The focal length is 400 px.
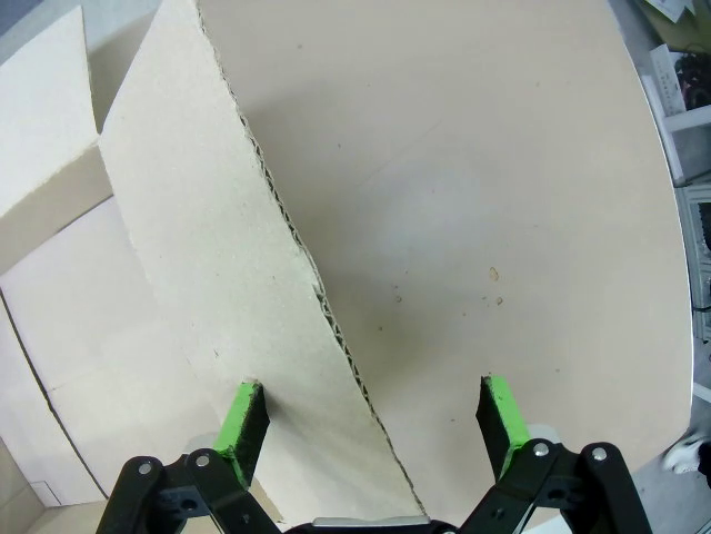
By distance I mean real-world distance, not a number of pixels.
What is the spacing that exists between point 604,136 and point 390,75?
0.645ft

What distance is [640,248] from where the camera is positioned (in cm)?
30.7

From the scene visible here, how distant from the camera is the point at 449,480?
0.32 metres

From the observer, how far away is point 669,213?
1.002 ft

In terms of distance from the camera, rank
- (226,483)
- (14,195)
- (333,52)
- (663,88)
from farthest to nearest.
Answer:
(663,88)
(333,52)
(14,195)
(226,483)

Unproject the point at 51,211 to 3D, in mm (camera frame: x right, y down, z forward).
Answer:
(-226, -48, 235)

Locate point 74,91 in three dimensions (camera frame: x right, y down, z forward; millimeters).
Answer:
(-172, -112, 184)

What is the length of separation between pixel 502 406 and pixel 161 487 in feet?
0.34

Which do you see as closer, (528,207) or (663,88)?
(528,207)

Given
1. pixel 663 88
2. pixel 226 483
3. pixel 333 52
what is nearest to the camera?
pixel 226 483

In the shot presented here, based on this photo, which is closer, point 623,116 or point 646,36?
point 623,116

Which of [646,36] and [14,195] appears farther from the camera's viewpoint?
[646,36]

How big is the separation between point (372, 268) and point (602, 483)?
234mm

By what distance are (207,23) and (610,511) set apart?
1.227ft

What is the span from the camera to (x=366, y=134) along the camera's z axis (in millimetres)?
285

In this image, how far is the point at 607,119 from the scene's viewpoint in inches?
11.52

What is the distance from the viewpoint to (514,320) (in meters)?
0.31

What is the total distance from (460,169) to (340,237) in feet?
0.34

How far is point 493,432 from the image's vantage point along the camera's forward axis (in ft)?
0.38

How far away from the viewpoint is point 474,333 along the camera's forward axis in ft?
1.00

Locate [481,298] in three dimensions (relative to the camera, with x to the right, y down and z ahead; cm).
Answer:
(9.8, 1.7, 30.3)

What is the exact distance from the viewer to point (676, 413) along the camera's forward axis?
13.01 inches

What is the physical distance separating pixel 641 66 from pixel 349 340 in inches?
58.84
